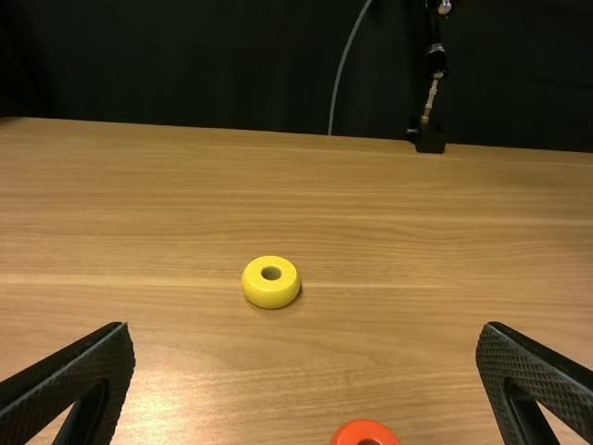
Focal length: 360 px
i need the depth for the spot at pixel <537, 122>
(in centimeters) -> 72.3
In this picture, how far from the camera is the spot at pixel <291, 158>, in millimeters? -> 525
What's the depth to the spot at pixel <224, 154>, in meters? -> 0.516
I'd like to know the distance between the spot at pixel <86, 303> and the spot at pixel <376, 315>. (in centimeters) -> 22.8
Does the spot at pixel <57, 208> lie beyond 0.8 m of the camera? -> no
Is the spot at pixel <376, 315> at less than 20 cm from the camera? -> no
